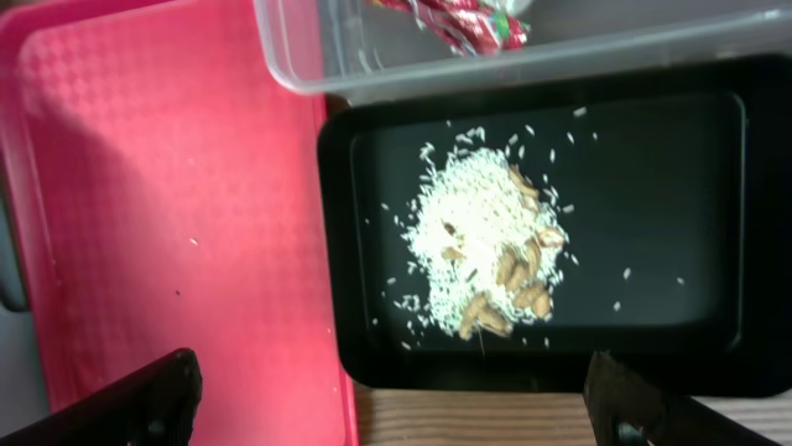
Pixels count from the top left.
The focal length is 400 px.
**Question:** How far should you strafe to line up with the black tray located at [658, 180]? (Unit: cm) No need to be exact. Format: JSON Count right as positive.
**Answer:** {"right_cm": 17}

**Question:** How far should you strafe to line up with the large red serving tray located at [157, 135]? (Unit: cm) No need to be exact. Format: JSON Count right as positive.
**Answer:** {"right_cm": -19}

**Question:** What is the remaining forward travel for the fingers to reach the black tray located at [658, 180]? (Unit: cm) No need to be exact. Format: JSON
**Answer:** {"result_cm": 17}

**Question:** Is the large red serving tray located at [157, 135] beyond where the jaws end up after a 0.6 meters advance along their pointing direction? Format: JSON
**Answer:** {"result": false}

